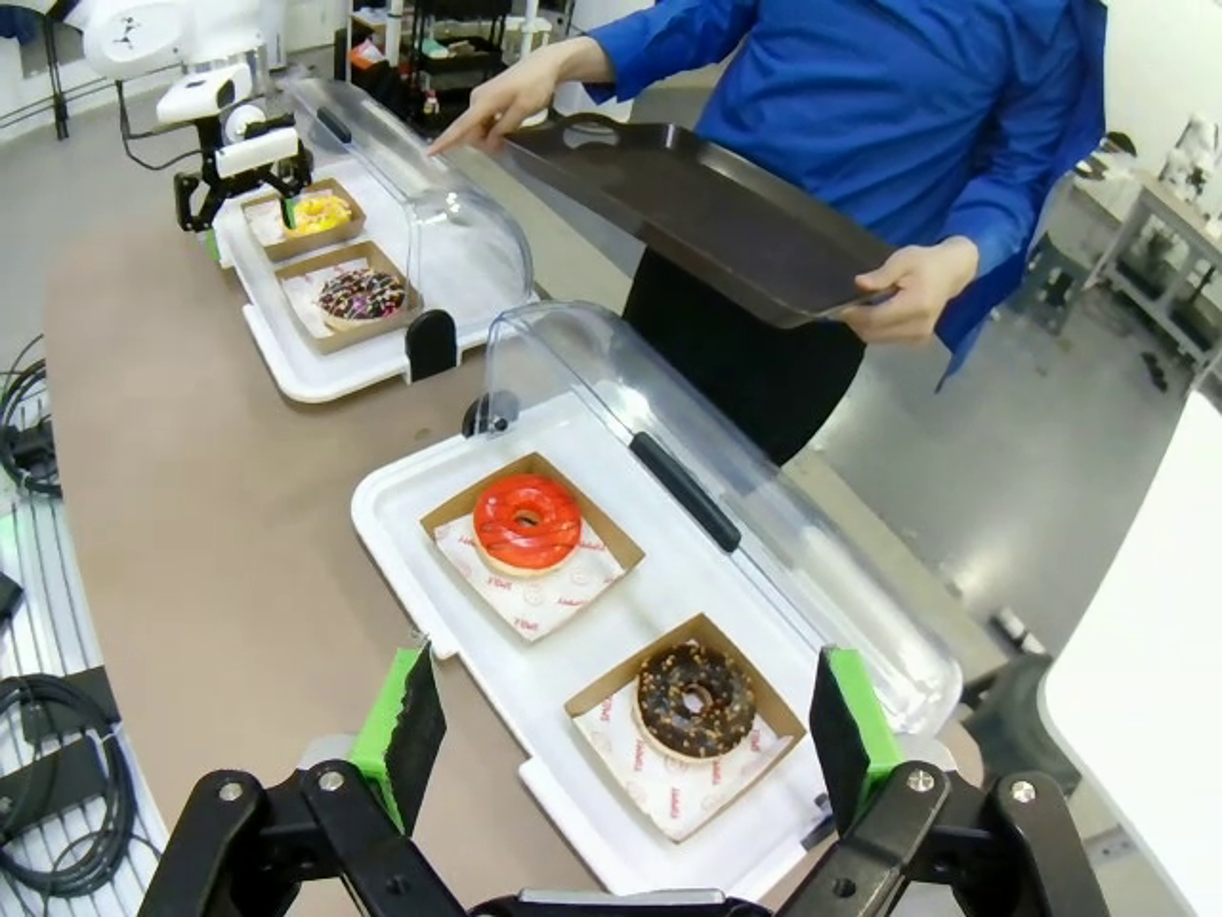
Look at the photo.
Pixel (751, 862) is 2.2 cm above the table.
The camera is 50.7 cm above the table.
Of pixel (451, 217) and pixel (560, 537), pixel (451, 217) is higher.
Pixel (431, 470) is 2.5 cm above the table.
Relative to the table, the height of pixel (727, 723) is 3.8 cm.
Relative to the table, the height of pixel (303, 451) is 0.0 cm.
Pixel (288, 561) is 0.0 cm above the table.
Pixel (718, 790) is 1.8 cm above the table.
